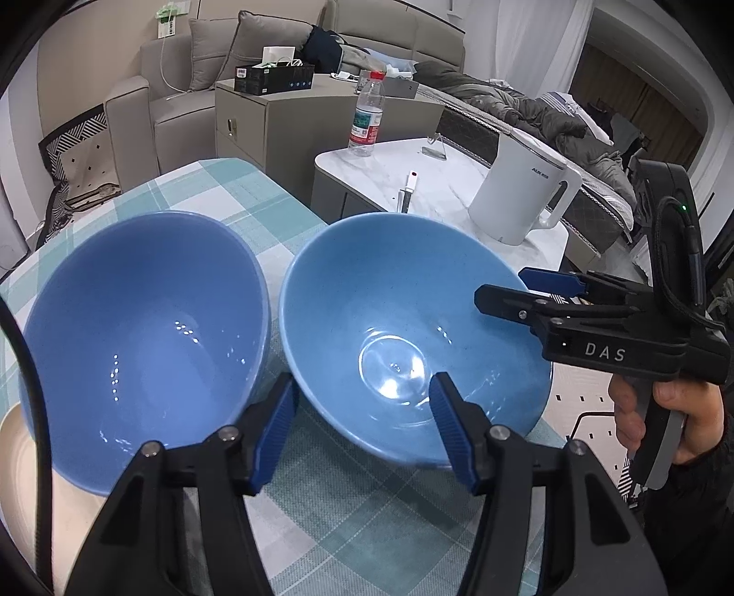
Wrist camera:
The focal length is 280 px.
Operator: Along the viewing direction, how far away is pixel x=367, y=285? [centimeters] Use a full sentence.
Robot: Seen from the camera, pixel x=367, y=285 lies at a depth of 20.9 cm.
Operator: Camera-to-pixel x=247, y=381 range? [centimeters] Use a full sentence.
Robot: In camera coordinates, pixel x=247, y=381 has a depth of 10.4 cm.
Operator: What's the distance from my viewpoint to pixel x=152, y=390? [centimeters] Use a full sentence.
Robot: From the lens, pixel x=152, y=390 is about 15.1 cm away.
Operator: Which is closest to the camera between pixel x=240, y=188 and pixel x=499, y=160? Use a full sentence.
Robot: When pixel x=240, y=188 and pixel x=499, y=160 are compared by distance to the camera, the closer is pixel x=240, y=188.
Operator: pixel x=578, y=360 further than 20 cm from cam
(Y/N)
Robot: N
